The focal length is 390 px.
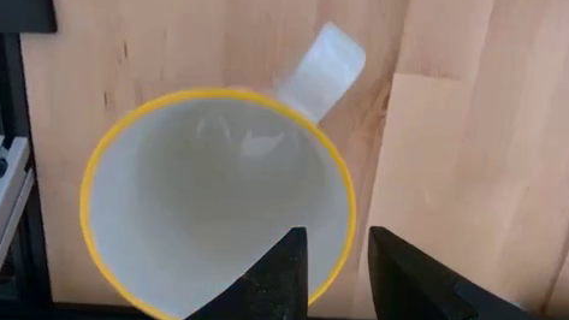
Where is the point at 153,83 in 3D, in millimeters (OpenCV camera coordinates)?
(-70, -41, 216)

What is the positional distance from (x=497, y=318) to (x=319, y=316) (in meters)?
0.222

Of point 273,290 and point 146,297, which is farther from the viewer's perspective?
point 146,297

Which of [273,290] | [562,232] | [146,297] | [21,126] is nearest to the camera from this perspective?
[273,290]

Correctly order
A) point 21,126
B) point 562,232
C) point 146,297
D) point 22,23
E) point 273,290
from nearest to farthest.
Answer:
1. point 273,290
2. point 146,297
3. point 22,23
4. point 21,126
5. point 562,232

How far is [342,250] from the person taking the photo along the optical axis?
125 mm

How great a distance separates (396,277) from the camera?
0.081m

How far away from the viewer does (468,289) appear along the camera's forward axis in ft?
0.221

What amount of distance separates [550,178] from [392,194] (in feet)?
0.326

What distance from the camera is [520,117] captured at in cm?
22.1

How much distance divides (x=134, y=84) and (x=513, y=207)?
0.237 metres

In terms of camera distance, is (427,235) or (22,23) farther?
(427,235)

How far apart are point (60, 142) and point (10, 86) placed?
3.7 centimetres

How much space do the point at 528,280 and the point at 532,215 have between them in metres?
0.050

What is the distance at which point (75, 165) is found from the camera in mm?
230

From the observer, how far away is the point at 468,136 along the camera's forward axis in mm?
225

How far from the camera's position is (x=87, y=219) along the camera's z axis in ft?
0.396

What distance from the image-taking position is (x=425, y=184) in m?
0.234

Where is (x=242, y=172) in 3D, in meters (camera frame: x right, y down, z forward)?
(-0.023, 0.007, 0.217)

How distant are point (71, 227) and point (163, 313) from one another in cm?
14.1

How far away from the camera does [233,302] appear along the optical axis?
0.064 metres

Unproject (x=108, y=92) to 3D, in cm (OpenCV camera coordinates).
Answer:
(-9.4, -3.6, 21.7)
